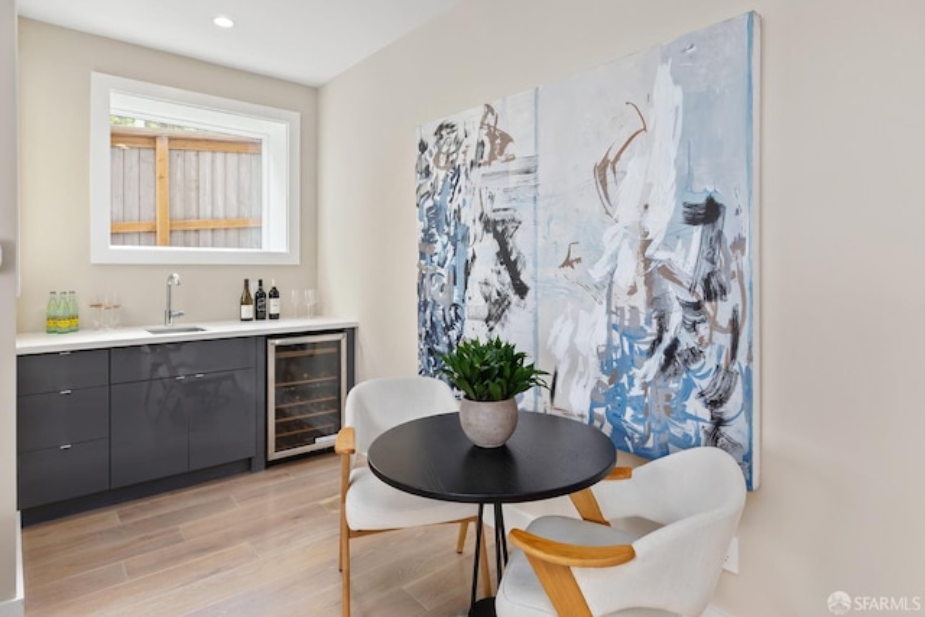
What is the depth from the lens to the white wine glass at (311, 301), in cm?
400.4
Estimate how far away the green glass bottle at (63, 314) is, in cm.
301.2
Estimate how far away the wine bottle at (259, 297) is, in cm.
383.2
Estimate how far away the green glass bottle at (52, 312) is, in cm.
300.2
